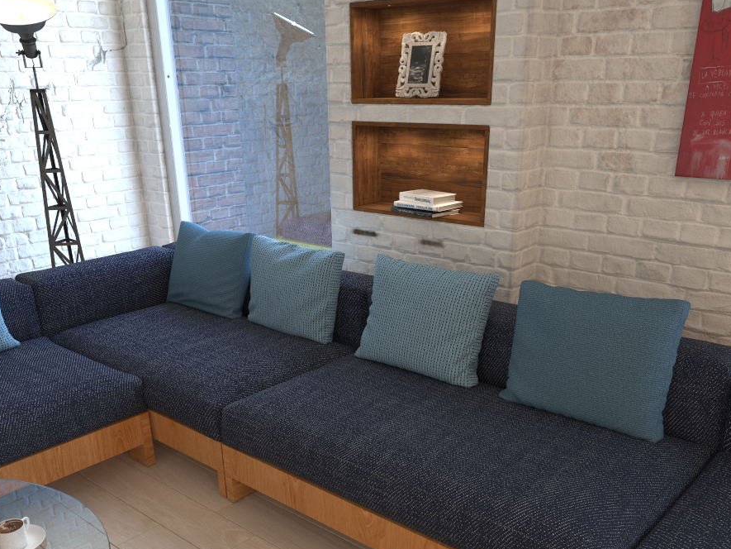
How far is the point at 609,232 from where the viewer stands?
2745 millimetres

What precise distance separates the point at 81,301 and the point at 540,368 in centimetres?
217

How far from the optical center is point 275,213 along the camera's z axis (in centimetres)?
408

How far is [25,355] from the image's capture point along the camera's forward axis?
2915 millimetres

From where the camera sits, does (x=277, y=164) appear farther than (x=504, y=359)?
Yes

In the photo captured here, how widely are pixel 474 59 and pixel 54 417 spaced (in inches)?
81.8

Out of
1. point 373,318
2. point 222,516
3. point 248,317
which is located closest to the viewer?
point 222,516

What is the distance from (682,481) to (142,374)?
197cm

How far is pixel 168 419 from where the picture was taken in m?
2.73

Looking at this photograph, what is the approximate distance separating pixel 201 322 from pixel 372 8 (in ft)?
4.94

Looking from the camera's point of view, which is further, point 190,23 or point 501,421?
point 190,23

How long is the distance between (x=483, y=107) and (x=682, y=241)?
86cm

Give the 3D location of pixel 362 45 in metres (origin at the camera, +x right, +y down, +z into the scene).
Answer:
(-0.01, -0.92, 3.19)

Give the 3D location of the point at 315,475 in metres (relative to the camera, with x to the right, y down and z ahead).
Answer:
(-0.16, 0.62, 2.18)

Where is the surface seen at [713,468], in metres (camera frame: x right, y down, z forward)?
(1.01, 0.56, 2.03)

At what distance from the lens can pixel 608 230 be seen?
9.01 ft

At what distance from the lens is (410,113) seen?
3.03 meters

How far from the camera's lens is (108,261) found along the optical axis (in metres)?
3.52

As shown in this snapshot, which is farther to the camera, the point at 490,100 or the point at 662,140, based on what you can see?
the point at 490,100

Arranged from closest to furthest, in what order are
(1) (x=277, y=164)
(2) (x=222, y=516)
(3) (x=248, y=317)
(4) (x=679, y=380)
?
1. (4) (x=679, y=380)
2. (2) (x=222, y=516)
3. (3) (x=248, y=317)
4. (1) (x=277, y=164)

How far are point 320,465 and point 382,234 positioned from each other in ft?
4.37

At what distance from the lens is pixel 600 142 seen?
107 inches

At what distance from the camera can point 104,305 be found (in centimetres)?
346
